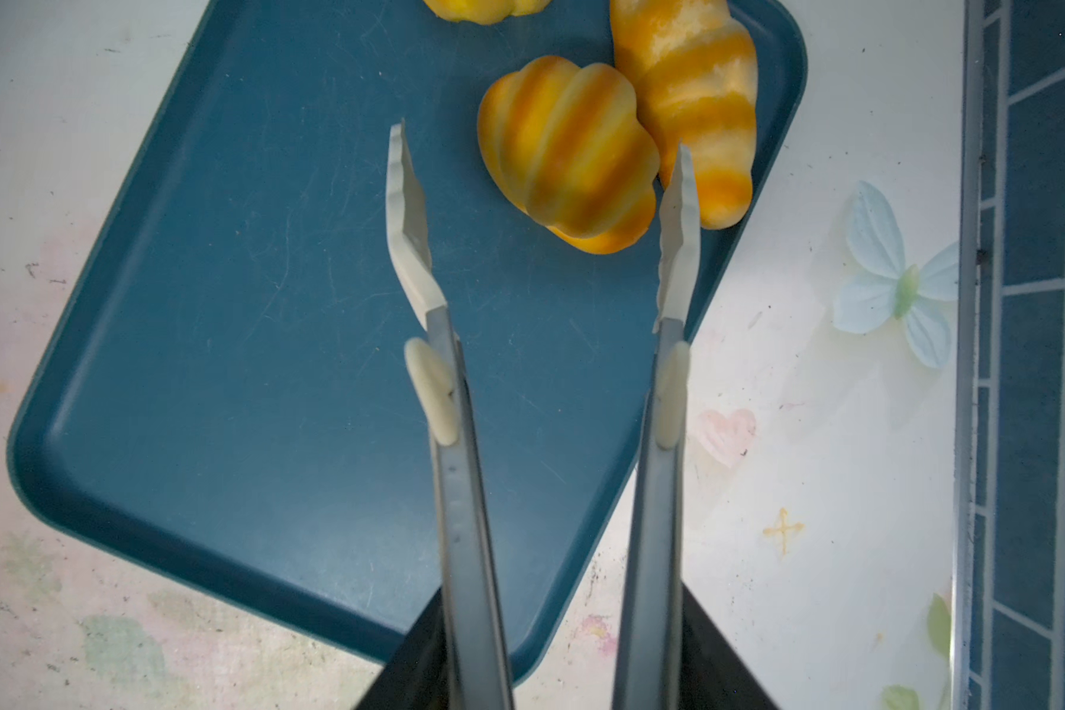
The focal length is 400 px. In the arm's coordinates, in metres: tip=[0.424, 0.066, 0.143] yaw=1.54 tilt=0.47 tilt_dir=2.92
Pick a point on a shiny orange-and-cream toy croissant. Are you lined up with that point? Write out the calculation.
Shiny orange-and-cream toy croissant: at (571, 156)
Spot straight below the gripper: (529, 469)
Gap right in the image: about 0.016 m
Gap up in the image: about 0.134 m
Image right, in the arm's axes = (cos(yaw), sin(yaw)) = (cos(1.54), sin(1.54)) = (0.031, 1.000)
Image up, in the arm's axes = (-sin(yaw), cos(yaw)) = (-1.000, 0.031)
Move = gap right * image right + gap up * image up = 0.016 * (0.031, 1.000) + 0.134 * (-1.000, 0.031) = (-0.134, 0.020) m
Goal = tip + move = (0.424, 0.066) + (-0.134, 0.020) = (0.290, 0.086) m
Length of the move = sqrt((-0.134)^2 + 0.020^2) = 0.135 m
Lined up (within 0.02 m)? 0.135 >= 0.02, so no
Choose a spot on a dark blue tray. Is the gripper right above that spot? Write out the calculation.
Dark blue tray: at (220, 437)
Spot straight below the gripper: (529, 469)
Gap right in the image: about -0.155 m
Gap up in the image: about 0.019 m
Image right, in the arm's axes = (cos(yaw), sin(yaw)) = (cos(1.54), sin(1.54)) = (0.031, 1.000)
Image up, in the arm's axes = (-sin(yaw), cos(yaw)) = (-1.000, 0.031)
Move = gap right * image right + gap up * image up = -0.155 * (0.031, 1.000) + 0.019 * (-1.000, 0.031) = (-0.024, -0.154) m
Goal = tip + move = (0.424, 0.066) + (-0.024, -0.154) = (0.400, -0.088) m
Length of the move = sqrt((-0.024)^2 + (-0.154)^2) = 0.156 m
Lined up (within 0.02 m)? 0.156 >= 0.02, so no
